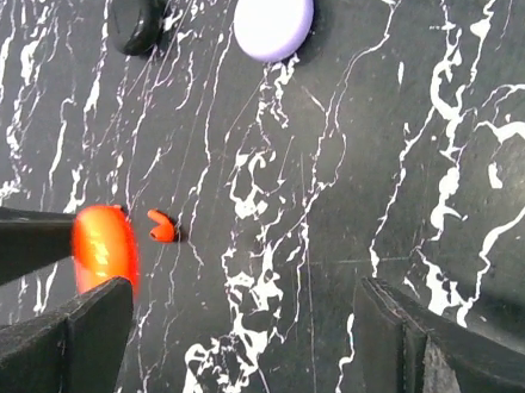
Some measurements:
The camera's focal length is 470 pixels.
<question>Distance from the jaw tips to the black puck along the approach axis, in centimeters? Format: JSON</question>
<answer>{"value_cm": 24.4}</answer>
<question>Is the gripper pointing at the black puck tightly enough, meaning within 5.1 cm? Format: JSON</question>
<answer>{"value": false}</answer>
